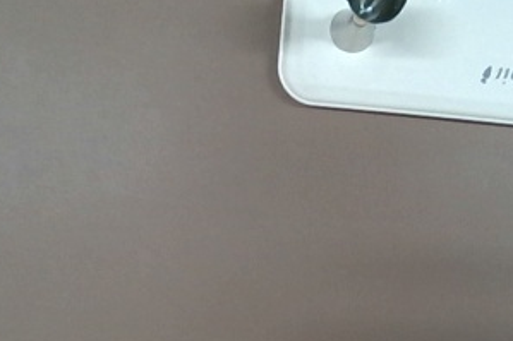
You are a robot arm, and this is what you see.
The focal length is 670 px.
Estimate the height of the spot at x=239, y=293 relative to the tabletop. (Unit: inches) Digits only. 0.0
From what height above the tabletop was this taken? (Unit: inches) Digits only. 24.1
